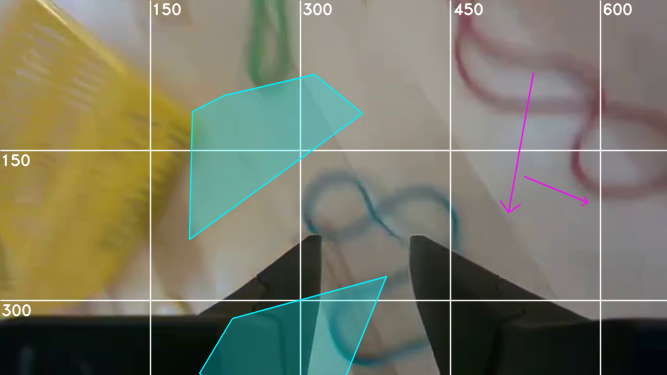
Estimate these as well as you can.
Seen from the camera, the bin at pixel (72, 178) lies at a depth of 143 mm.
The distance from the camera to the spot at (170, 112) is 169 mm.
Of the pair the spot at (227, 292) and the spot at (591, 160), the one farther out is the spot at (227, 292).
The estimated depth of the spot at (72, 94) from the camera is 213 mm.
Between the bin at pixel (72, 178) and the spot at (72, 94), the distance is 106 mm.
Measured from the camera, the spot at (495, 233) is 127 mm away.
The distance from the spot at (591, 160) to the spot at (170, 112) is 182 mm.
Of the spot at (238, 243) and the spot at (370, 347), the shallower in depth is the spot at (370, 347).
